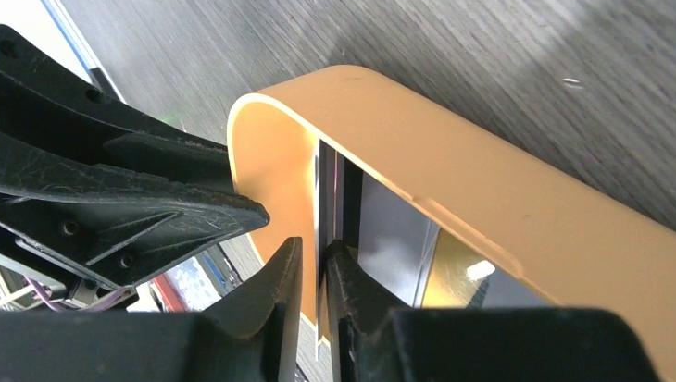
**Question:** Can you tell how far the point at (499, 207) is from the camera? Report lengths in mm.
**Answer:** 88mm.

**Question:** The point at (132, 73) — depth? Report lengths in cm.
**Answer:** 36.5cm.

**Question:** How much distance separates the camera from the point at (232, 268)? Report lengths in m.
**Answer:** 0.400m.

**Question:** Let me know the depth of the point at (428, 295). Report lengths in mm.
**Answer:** 155mm.

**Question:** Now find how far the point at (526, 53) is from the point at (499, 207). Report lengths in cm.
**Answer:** 4.0cm.

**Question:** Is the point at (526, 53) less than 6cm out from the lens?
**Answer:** No.

